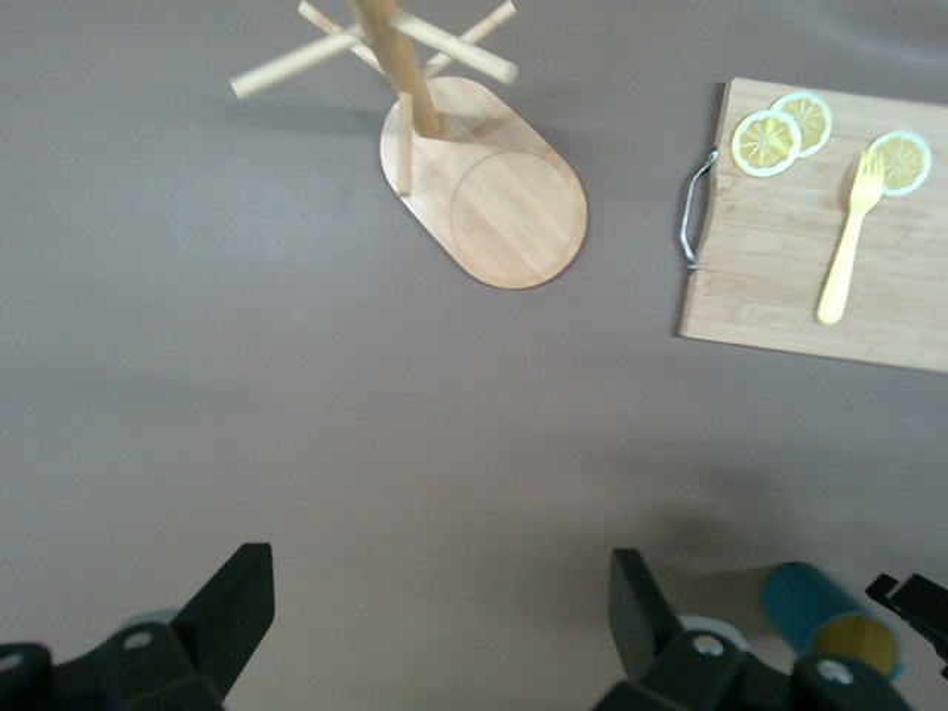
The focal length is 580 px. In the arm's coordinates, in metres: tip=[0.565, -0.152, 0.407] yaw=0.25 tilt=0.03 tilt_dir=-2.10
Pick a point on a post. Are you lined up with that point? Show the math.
Post: at (393, 48)
Going straight down, the gripper lands at: (476, 380)
Gap right in the picture: about -0.038 m
Gap up in the picture: about 0.226 m
Picture right, in the arm's axes = (cos(yaw), sin(yaw)) = (cos(0.25), sin(0.25)) = (0.969, 0.247)
Picture up, in the arm's axes = (-sin(yaw), cos(yaw)) = (-0.247, 0.969)
Move = gap right * picture right + gap up * picture up = -0.038 * (0.969, 0.247) + 0.226 * (-0.247, 0.969) = (-0.093, 0.210) m
Target = tip + move = (0.565, -0.152) + (-0.093, 0.210) = (0.472, 0.058) m
Distance to move = sqrt((-0.093)^2 + 0.210^2) = 0.230 m
Lined up (within 0.02 m)? 0.230 >= 0.02, so no
